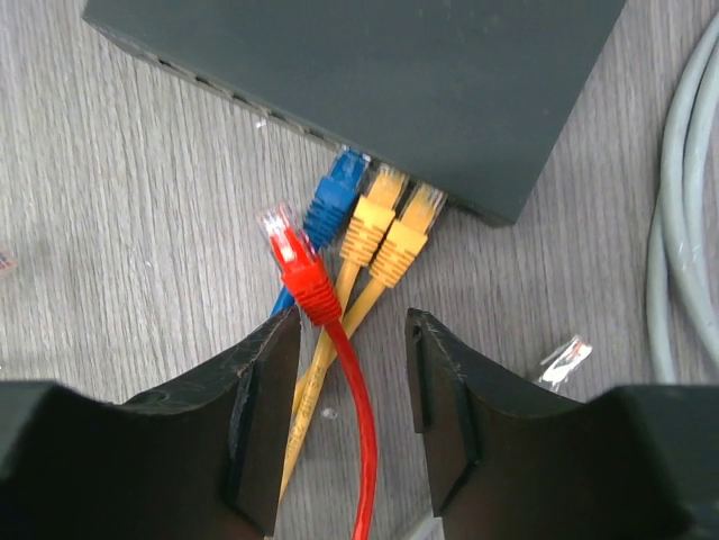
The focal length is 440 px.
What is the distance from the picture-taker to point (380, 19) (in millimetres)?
139

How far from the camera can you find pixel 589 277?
165 millimetres

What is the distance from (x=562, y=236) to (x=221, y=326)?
13.5 centimetres

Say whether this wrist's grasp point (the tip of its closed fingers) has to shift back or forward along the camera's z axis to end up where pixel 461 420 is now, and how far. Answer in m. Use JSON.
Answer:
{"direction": "back", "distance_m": 0.072}

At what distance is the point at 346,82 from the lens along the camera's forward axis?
14.0 centimetres

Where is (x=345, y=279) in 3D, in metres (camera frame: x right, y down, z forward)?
(-0.006, 0.004, 0.155)

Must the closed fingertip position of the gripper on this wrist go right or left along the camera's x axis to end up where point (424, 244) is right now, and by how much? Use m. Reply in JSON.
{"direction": "right", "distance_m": 0.027}

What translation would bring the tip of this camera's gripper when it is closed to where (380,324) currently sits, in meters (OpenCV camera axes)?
(0.010, 0.003, 0.020)

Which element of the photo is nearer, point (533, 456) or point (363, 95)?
point (533, 456)

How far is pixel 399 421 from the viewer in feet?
0.560

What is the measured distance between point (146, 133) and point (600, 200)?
175 millimetres

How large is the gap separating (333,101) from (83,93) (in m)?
0.104

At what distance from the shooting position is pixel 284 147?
16.7cm

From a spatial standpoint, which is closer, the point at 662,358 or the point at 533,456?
the point at 533,456

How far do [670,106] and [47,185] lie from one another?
239 mm

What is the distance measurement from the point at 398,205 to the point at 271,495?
0.327 ft

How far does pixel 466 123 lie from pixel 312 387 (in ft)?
0.343

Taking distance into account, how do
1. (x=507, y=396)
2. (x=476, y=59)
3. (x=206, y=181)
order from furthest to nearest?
1. (x=206, y=181)
2. (x=476, y=59)
3. (x=507, y=396)

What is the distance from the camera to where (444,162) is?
14.0 centimetres

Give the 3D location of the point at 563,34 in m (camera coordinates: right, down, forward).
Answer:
(0.063, -0.074, 0.137)

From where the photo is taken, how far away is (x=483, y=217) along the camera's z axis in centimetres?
15.2

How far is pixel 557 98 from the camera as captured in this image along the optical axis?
5.41 inches

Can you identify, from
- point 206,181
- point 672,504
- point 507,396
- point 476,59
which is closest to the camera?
point 672,504

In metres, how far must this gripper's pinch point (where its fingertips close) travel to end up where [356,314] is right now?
0.012

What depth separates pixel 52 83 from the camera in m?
0.169

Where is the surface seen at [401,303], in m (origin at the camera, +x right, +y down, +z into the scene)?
(0.015, 0.013, 0.168)

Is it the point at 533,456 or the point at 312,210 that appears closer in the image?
the point at 533,456
